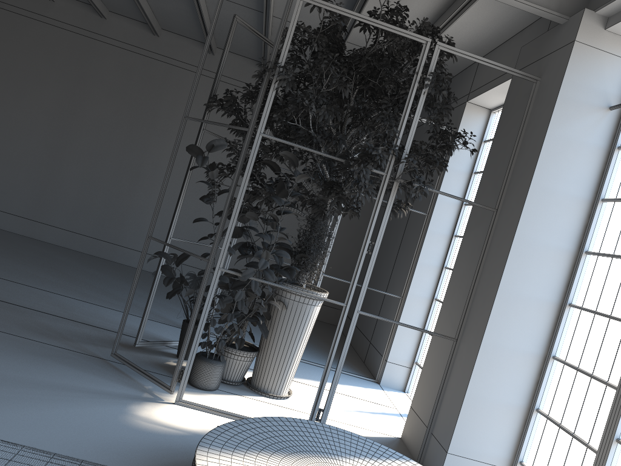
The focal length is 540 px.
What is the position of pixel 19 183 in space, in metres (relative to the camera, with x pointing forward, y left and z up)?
(9.67, 5.24, 0.89)

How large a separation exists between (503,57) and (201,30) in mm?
5287

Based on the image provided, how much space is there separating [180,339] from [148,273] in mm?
4636

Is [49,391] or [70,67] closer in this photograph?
[49,391]

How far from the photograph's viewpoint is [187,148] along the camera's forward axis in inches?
168

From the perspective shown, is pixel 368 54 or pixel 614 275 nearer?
pixel 614 275

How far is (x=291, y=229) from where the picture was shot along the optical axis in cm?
1018

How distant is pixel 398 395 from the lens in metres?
6.59

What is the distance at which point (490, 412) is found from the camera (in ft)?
13.6

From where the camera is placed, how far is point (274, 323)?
16.8 ft

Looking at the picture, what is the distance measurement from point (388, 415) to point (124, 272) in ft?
17.9

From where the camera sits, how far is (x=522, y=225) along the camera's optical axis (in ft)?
13.5

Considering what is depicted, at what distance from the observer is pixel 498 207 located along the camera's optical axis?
4.48 metres

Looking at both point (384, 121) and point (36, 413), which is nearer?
point (36, 413)

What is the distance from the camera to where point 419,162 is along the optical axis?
205 inches

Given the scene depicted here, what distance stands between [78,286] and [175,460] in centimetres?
448

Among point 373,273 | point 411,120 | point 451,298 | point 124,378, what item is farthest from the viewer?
point 411,120

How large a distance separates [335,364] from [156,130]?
18.1 ft

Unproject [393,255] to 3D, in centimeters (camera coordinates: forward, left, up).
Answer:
(800, -124, -33)

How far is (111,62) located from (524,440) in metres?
8.98

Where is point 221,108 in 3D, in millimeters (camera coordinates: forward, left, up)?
(5188, 863, 1202)

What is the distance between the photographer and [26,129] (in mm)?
9641

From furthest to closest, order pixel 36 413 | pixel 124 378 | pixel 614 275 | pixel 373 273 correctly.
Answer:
pixel 373 273
pixel 124 378
pixel 614 275
pixel 36 413
